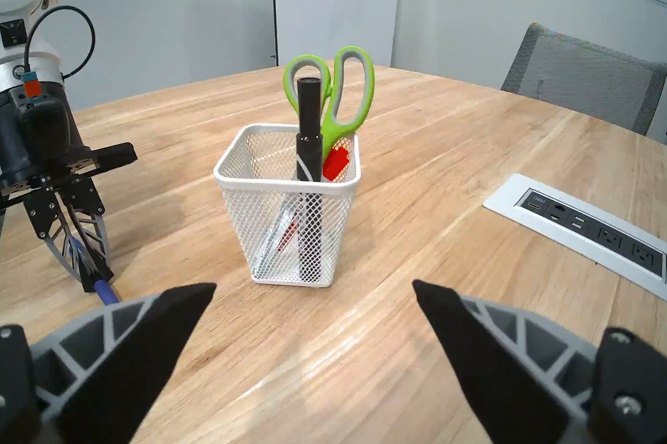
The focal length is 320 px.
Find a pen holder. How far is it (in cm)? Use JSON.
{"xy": [288, 222], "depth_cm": 22.2}
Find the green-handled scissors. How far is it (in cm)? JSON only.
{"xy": [333, 130], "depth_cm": 25.7}
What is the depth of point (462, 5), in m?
2.292
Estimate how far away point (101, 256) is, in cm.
26.2
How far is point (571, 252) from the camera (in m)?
0.304
